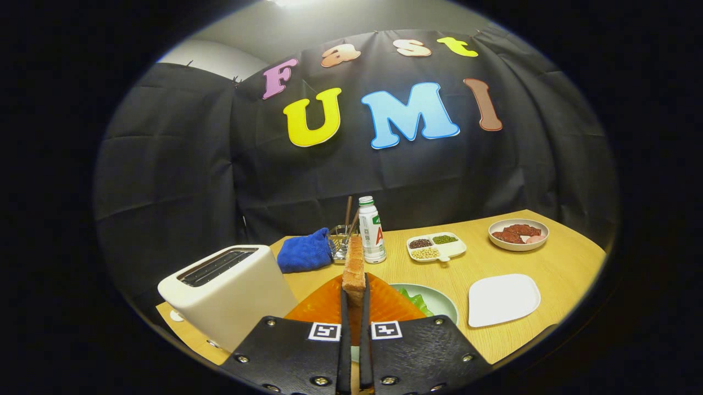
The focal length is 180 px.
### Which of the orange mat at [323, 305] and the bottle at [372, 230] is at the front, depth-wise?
The orange mat is closest.

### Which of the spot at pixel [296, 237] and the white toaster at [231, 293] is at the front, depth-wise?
The white toaster at [231, 293] is closest.

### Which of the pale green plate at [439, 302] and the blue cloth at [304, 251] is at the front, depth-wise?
The pale green plate is closest.

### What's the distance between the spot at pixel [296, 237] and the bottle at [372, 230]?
Just about 27.1 cm.

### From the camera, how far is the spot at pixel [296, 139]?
I'd say 75.7 cm.

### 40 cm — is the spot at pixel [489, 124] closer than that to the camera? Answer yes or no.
No.

